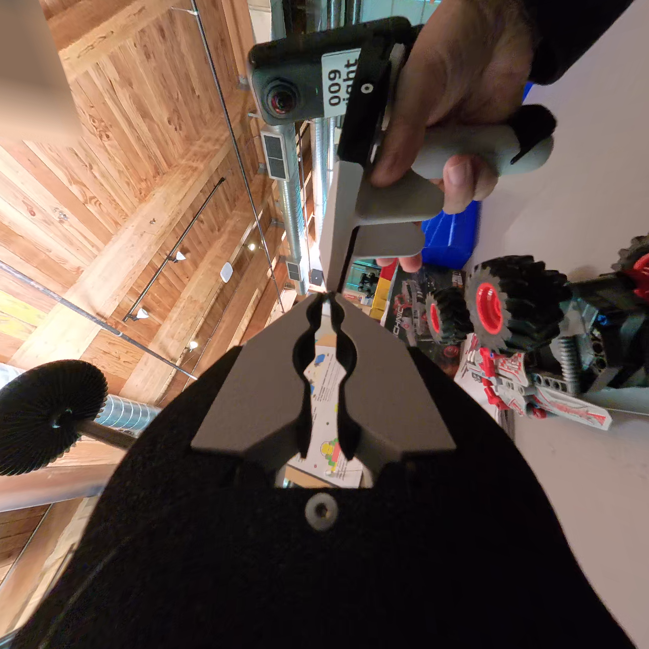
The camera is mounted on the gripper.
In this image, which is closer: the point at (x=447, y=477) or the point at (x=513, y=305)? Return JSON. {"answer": "point at (x=447, y=477)"}
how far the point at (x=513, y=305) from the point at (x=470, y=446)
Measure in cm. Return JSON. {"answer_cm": 10.1}
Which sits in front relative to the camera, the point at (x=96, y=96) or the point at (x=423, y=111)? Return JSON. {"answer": "point at (x=423, y=111)"}
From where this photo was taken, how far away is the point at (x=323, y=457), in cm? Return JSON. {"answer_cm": 56.4}
